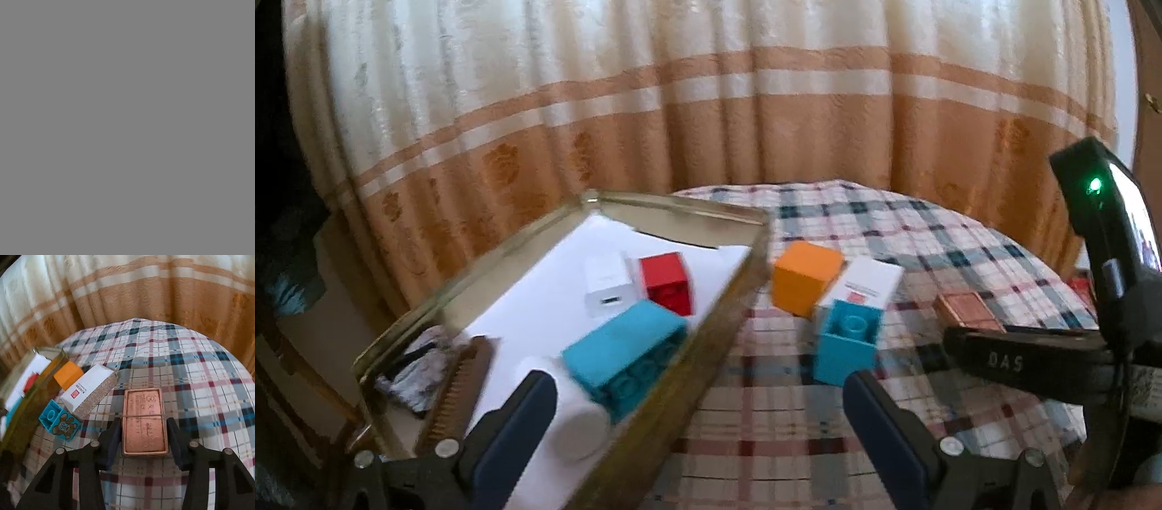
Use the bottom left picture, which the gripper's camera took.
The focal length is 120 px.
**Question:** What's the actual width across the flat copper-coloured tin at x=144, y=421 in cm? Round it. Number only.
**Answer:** 4

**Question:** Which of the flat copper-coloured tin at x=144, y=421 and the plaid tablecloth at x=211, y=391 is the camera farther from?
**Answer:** plaid tablecloth

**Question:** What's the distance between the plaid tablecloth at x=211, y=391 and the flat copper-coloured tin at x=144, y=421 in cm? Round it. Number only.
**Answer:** 9

